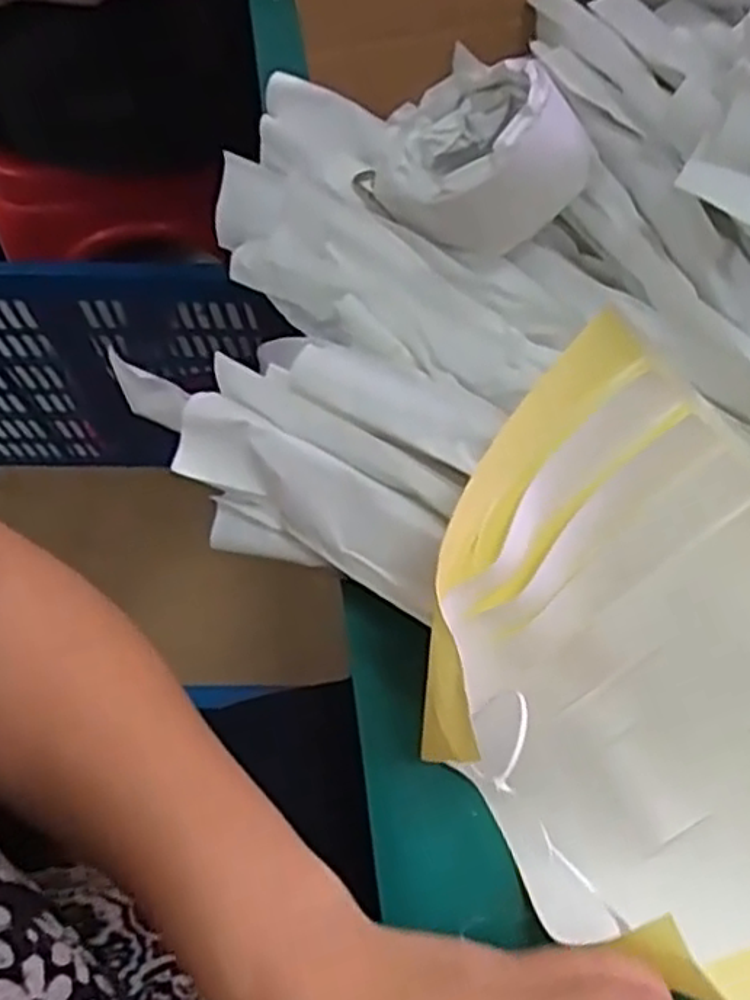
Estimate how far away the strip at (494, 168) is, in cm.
43.9
